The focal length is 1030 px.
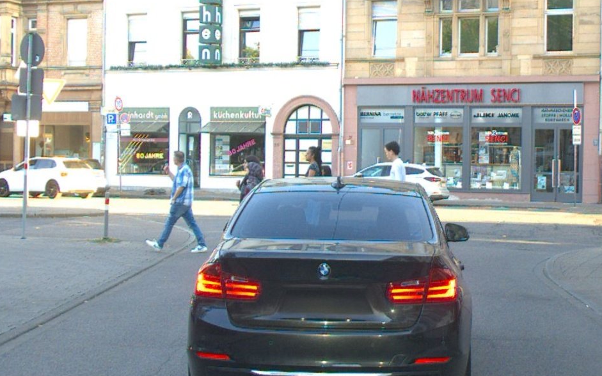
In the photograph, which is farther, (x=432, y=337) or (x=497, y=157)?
(x=497, y=157)

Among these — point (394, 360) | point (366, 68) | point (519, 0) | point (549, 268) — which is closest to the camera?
point (394, 360)

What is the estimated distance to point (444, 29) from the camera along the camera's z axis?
145 ft

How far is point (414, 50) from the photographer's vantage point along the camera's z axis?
41.1 meters

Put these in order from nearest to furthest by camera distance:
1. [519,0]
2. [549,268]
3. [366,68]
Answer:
[549,268]
[519,0]
[366,68]

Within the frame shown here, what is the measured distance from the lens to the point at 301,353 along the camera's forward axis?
229 inches

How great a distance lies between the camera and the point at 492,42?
45545mm

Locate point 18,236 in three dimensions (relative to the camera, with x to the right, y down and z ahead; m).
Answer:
(-5.57, 0.91, 21.30)

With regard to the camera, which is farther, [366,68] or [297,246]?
[366,68]

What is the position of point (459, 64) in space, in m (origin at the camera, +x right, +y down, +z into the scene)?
(6.24, -4.62, 40.29)

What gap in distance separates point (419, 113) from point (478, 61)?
317 cm

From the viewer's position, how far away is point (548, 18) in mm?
44411

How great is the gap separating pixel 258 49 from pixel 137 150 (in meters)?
7.60

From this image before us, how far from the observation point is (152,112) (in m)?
46.7

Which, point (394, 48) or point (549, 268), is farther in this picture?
point (394, 48)

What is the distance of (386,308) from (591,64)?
34232 mm

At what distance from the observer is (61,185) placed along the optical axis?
37.8 metres

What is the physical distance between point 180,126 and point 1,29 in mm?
10057

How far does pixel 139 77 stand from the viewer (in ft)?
154

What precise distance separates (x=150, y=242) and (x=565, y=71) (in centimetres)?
2291

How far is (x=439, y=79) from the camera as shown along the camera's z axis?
4042 centimetres

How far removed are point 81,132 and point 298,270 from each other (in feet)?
160

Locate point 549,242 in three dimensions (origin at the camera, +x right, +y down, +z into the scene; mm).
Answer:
(4929, 1038, 20134)
